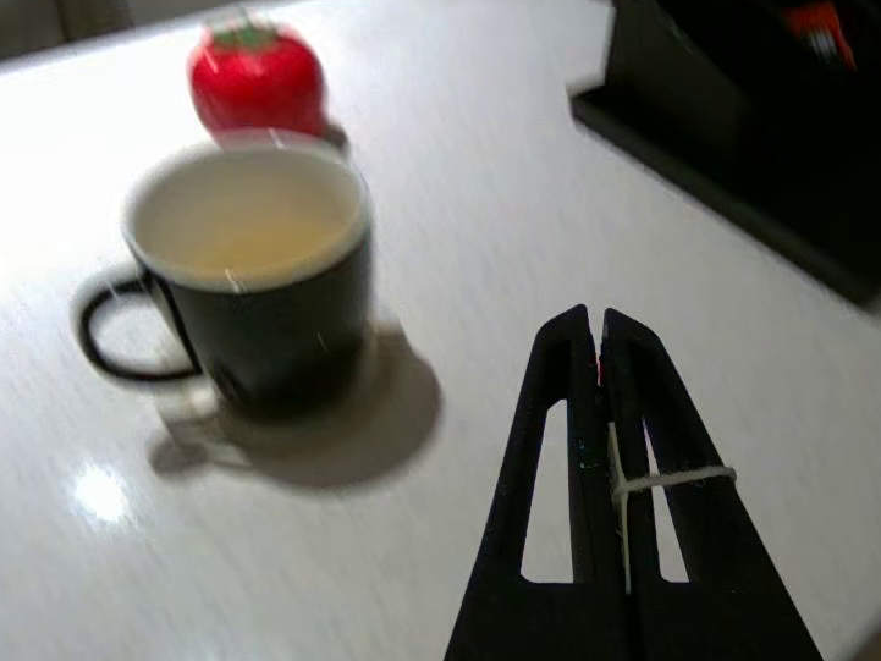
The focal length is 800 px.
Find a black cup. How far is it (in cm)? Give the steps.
Pixel: (263, 312)
Opposite edges: (125, 234), (370, 302)
Size in the image = sqrt((370 - 125)^2 + (302 - 234)^2) = 254 px
Real size: about 9.7 cm
Distance = focal length * real size / size in the image = 800 * 9.7 / 254 = 30.6 cm
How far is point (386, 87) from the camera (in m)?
0.558
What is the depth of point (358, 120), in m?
0.527
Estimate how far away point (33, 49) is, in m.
1.466
